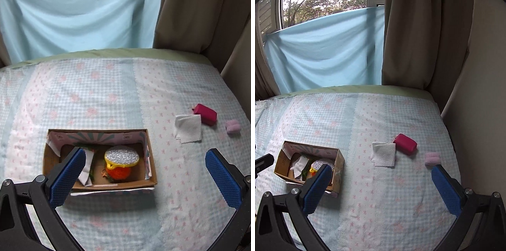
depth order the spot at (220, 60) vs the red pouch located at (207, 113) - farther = the spot at (220, 60)
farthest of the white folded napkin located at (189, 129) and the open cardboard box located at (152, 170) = the white folded napkin
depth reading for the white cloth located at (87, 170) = 16.1 in
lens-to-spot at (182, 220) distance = 14.3 in
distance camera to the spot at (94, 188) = 13.2 in
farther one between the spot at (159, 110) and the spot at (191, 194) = the spot at (159, 110)
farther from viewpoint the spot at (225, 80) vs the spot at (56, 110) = the spot at (225, 80)
